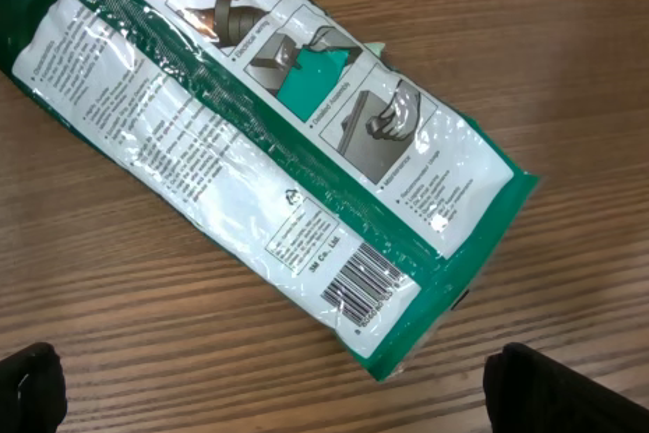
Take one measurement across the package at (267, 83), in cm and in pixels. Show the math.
True size: about 12.1 cm
Endpoints: (171, 202), (324, 14)
Size in the image = sqrt((324 - 171)^2 + (202 - 14)^2) = 242 px
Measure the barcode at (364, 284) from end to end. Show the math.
True size: about 3.4 cm
Endpoints: (342, 312), (384, 260)
Size in the image = sqrt((384 - 342)^2 + (312 - 260)^2) = 67 px
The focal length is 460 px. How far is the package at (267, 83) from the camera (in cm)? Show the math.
Distance = focal length * true size / size in the image = 460 * 12.1 / 242 = 23.0 cm
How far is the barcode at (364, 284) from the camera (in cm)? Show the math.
Distance = focal length * true size / size in the image = 460 * 3.4 / 67 = 23.3 cm
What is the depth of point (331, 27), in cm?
22.4
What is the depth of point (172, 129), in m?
0.218
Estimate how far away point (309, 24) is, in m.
0.221
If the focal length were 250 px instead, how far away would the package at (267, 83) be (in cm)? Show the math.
Distance = focal length * true size / size in the image = 250 * 12.1 / 242 = 12.5 cm
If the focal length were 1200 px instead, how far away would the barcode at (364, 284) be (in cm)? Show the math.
Distance = focal length * true size / size in the image = 1200 * 3.4 / 67 = 60.9 cm
